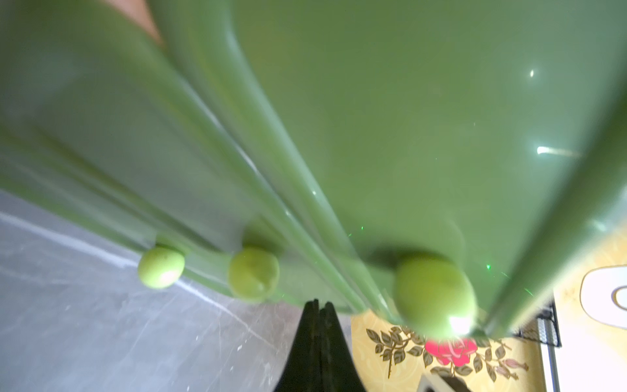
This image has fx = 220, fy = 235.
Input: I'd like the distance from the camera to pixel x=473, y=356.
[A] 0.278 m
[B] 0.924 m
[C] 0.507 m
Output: C
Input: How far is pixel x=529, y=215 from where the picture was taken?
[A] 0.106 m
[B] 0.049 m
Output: B
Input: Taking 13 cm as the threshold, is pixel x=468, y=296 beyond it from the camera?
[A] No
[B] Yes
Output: A
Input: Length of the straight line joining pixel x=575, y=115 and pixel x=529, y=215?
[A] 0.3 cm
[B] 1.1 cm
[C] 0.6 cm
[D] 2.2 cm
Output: D
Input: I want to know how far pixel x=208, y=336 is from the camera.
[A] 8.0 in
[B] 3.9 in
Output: A
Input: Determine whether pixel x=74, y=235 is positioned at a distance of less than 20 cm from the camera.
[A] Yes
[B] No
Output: A
